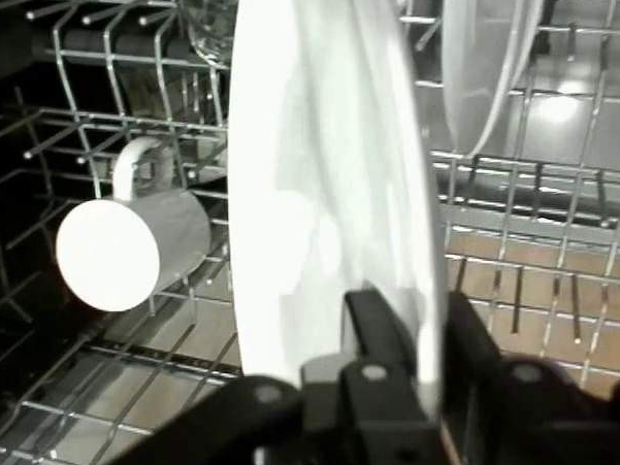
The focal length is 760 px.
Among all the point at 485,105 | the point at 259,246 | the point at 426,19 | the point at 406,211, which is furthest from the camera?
the point at 426,19

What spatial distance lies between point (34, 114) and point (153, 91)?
10.1 cm

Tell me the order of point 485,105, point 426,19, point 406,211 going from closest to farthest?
point 406,211 < point 485,105 < point 426,19

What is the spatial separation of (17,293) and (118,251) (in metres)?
0.158

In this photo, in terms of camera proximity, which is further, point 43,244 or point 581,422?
point 43,244

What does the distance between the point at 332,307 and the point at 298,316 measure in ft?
0.095

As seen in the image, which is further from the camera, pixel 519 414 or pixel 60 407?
pixel 60 407

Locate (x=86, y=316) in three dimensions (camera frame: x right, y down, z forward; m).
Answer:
(-0.198, 0.074, 0.656)

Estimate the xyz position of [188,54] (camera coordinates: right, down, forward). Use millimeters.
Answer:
(-86, -125, 536)

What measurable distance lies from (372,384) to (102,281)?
0.438 meters

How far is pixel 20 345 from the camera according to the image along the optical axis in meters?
0.607

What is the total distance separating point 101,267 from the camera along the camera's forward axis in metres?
0.530

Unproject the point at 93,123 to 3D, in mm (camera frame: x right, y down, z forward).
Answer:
(-172, -86, 597)

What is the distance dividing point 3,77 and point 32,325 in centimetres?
20.6

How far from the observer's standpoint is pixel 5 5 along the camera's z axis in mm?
541

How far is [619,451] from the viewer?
0.328ft

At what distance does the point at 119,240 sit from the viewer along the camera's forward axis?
52.2 cm

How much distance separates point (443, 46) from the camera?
49.2 centimetres

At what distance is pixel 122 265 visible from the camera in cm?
52.6

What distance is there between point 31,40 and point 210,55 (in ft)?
0.499

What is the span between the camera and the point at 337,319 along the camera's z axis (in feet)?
0.681

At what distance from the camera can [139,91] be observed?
57.7 centimetres

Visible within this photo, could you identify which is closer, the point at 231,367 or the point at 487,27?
the point at 487,27
